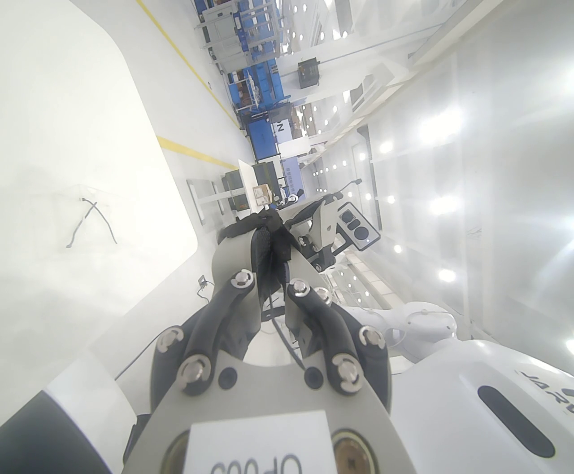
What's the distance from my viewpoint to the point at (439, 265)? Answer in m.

4.1 meters

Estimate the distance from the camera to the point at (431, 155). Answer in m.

3.8 meters

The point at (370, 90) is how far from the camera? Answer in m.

4.7 meters

